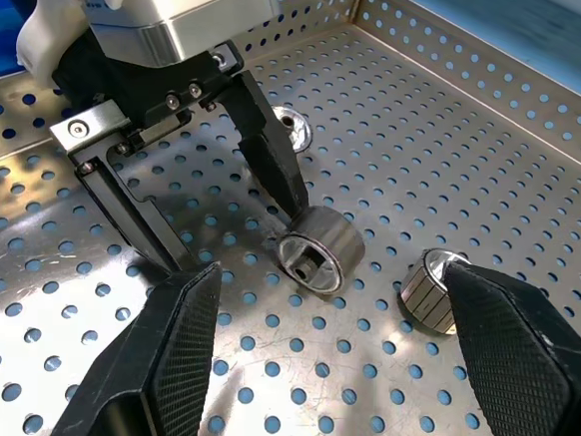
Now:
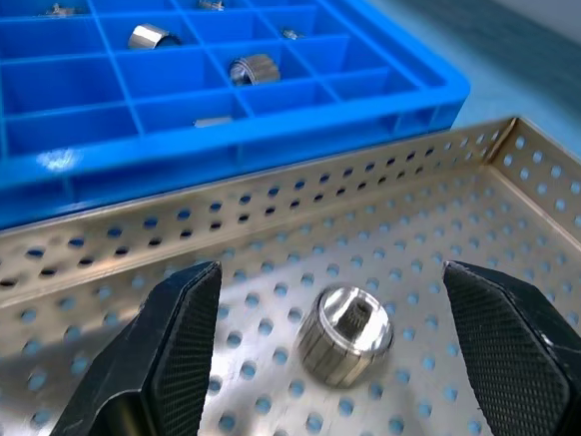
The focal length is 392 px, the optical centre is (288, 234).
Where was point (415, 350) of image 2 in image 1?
[327, 133]
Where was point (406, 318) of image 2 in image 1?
[317, 118]
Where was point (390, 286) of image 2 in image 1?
[301, 103]
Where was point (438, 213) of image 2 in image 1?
[323, 57]
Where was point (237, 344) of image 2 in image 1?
[206, 148]
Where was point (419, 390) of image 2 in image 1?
[334, 152]
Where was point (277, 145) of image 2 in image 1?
hidden
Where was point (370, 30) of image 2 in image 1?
out of view
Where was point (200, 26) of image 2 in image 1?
out of view
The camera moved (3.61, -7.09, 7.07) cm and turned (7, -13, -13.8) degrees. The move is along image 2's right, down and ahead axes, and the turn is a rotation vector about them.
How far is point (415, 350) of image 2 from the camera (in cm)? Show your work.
In image 1: (327, 133)
Lens distortion: small
Without the rotation = (327, 133) rotated by (-7, 13, 13.8) degrees = (436, 202)
Shift in y = 202 − 350 = -148 px
Pixels from centre = 202 − 234 = -32 px
Depth = (focal length × move down − pixels from centre × move ahead) / shift = (392 × (-7.09) − (-32) × 7.07) / (-148) = (-2779.28 − (-226.24)) / (-148) = -2553.04 / (-148) = 17.3 cm
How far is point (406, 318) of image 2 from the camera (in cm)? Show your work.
In image 1: (317, 118)
Lens distortion: small
Without the rotation = (317, 118) rotated by (-7, 13, 13.8) degrees = (429, 185)
Shift in y = 185 − 318 = -133 px
Pixels from centre = 185 − 234 = -49 px
Depth = (focal length × move down − pixels from centre × move ahead) / shift = (392 × (-7.09) − (-49) × 7.07) / (-133) = (-2779.28 − (-346.43)) / (-133) = -2432.85 / (-133) = 18.3 cm
